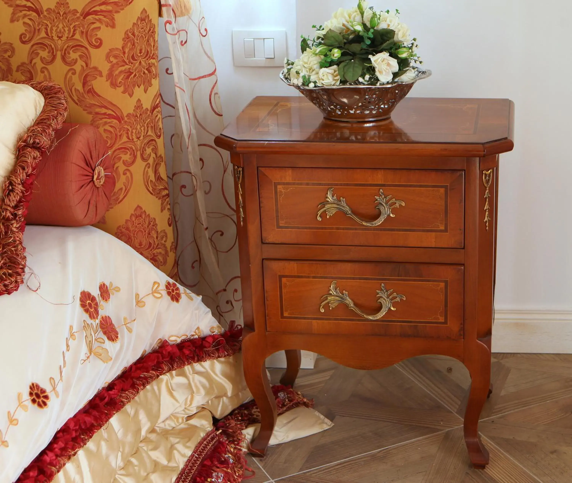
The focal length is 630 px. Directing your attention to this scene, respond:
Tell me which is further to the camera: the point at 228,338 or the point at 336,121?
the point at 228,338

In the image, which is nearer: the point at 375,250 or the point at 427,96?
the point at 375,250

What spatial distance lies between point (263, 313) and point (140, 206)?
37 centimetres

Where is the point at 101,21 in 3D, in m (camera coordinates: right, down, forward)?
(-0.38, -0.45, 1.31)

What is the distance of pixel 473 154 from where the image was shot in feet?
3.63

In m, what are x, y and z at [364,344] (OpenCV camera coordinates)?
(0.16, 0.21, 1.32)

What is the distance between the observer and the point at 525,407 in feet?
5.24

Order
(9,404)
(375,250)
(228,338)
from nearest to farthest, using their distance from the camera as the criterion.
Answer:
1. (9,404)
2. (375,250)
3. (228,338)

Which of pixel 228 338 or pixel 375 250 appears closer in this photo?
pixel 375 250

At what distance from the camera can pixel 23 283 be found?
1.09 m

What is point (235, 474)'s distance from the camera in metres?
1.40

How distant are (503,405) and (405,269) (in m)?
0.61

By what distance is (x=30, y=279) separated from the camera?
3.65ft

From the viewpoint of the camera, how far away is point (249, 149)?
1.18 metres

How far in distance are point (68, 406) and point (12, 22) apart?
0.79m

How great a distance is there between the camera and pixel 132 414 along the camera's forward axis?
1.31 metres

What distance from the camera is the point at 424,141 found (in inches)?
44.4

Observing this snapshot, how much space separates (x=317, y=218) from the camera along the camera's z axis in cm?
122

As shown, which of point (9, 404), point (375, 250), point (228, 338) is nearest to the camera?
point (9, 404)

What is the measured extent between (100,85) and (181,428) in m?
0.78

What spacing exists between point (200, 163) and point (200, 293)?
0.38 metres

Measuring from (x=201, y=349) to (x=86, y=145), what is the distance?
0.53 metres

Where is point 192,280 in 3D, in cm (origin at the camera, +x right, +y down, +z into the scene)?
(-26, 11, 175)
